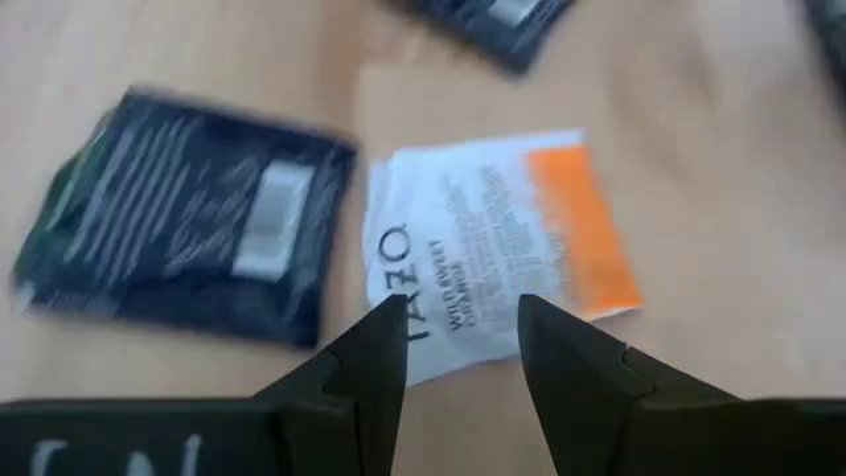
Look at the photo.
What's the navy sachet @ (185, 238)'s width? 7.3 cm
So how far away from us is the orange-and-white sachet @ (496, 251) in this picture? 12.6 cm
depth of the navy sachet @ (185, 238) 11.0 cm
